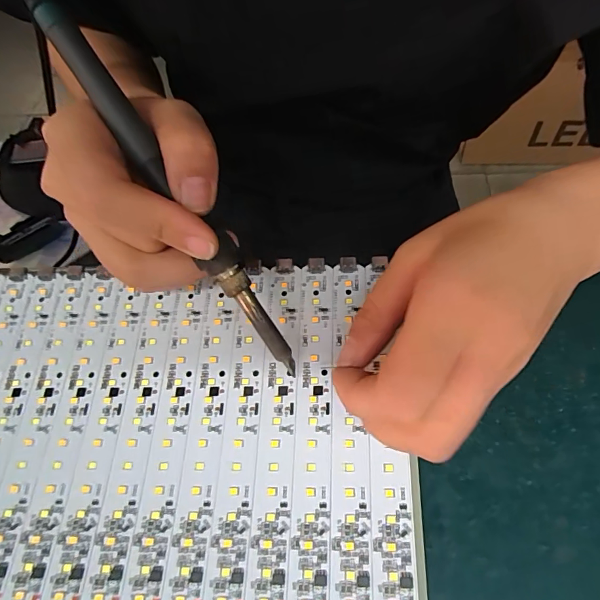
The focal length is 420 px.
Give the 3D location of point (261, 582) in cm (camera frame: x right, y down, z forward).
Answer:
(-1.5, 11.5, 17.4)

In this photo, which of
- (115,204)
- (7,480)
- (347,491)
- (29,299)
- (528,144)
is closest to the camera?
(115,204)

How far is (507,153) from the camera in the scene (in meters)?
1.18

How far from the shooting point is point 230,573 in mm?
177

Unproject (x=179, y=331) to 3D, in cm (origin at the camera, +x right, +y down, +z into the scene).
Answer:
(-6.2, 1.6, 22.5)

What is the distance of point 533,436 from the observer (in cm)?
18.4

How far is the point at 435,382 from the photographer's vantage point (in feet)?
0.45

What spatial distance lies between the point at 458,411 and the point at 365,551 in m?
0.08

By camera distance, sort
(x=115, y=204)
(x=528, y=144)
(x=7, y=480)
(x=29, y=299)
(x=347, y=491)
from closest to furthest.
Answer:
(x=115, y=204), (x=347, y=491), (x=7, y=480), (x=29, y=299), (x=528, y=144)

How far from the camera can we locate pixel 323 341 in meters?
0.21

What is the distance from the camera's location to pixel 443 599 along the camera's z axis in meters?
0.16

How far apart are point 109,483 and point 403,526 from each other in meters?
0.13

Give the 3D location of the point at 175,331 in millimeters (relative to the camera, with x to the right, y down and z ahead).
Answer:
(-65, 16, 225)

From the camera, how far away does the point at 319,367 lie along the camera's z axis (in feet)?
0.67

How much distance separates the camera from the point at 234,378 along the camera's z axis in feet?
0.69

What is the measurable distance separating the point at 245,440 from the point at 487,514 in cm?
11.1

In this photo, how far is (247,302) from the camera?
0.19 m

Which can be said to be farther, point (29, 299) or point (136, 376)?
point (29, 299)

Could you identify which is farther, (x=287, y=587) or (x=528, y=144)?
(x=528, y=144)

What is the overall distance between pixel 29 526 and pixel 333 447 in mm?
139

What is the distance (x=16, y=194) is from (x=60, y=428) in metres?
0.80

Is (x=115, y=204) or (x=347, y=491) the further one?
(x=347, y=491)

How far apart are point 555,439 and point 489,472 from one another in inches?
1.34
